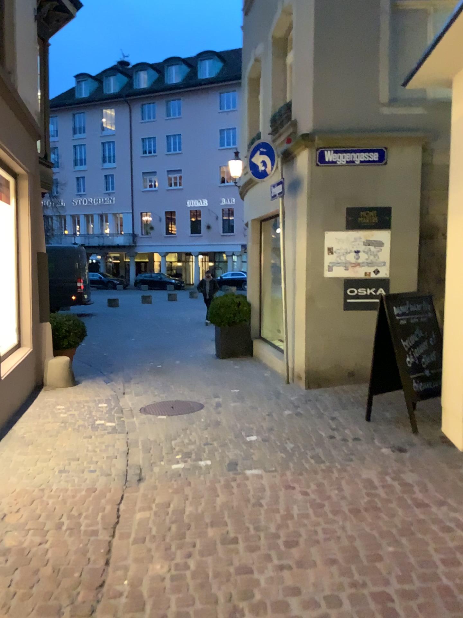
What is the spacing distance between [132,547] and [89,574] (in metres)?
0.30

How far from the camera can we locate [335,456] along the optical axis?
3969 mm

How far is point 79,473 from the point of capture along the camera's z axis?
3766 mm

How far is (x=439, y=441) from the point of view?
425cm

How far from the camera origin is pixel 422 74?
4.14 metres

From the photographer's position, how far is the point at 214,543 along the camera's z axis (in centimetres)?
269

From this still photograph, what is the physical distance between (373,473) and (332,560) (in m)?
1.24

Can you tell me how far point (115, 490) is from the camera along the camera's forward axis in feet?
11.4

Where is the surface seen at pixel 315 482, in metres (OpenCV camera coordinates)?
(0.58, 1.23, 3.47)

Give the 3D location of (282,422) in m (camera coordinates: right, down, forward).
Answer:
(0.49, 1.14, 4.81)

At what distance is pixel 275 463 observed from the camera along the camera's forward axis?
3.87m

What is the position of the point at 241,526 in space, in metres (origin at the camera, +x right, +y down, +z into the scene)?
(0.06, 1.27, 2.88)

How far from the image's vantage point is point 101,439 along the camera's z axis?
4.54 m

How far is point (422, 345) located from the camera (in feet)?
15.8

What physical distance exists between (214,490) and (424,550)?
139 cm
